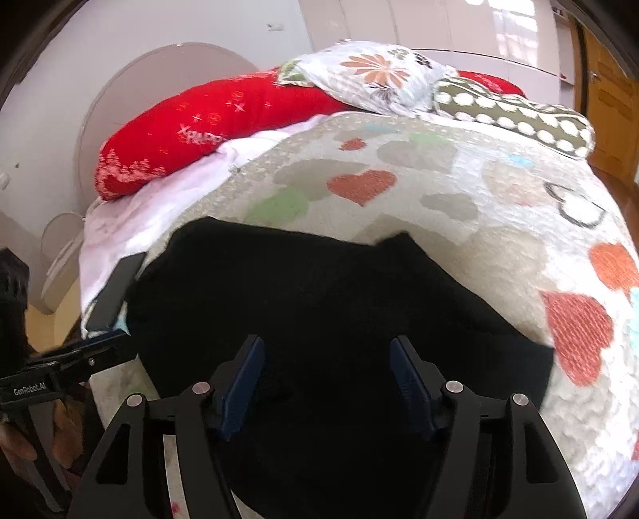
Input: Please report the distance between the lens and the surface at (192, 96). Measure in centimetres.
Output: ~51 cm
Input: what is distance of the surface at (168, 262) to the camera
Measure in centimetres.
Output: ~23 cm
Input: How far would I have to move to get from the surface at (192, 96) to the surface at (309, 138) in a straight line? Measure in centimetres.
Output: ~45 cm
